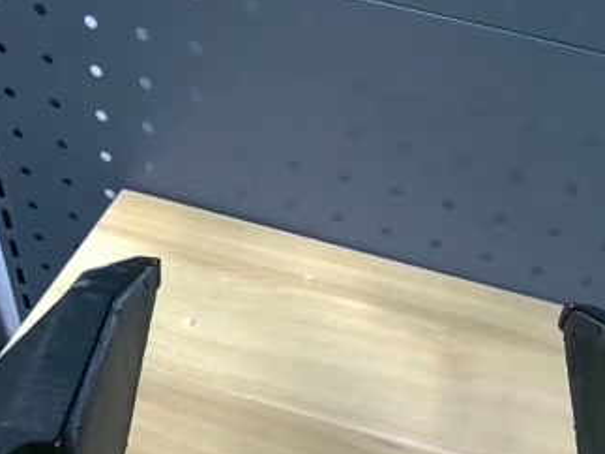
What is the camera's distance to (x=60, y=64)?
0.335 meters

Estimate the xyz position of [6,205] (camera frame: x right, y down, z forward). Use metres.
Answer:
(-0.163, -0.011, 0.408)

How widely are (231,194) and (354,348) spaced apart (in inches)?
3.90

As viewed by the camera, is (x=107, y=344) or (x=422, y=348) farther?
(x=422, y=348)

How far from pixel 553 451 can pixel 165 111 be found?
0.217 meters

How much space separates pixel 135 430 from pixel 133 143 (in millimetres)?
139

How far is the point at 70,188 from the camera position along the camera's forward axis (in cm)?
38.2

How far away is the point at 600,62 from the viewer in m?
0.271

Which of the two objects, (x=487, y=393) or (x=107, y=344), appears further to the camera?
(x=487, y=393)

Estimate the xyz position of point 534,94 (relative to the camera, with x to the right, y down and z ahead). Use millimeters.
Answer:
(89, -50, 285)

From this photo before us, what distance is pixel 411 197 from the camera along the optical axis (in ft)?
1.089

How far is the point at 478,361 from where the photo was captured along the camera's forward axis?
30.5 centimetres

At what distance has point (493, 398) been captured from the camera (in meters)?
0.291

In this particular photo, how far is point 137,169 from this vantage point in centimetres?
36.3

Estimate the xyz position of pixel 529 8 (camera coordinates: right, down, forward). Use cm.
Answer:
(8.0, -7.7, 26.6)

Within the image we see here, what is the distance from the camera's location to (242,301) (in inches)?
13.00

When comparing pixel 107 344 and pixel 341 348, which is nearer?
pixel 107 344

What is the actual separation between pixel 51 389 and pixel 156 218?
0.941ft

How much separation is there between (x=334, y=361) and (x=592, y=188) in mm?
129

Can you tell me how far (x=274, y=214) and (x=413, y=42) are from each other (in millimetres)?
113

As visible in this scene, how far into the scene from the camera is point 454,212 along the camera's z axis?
33.1 cm
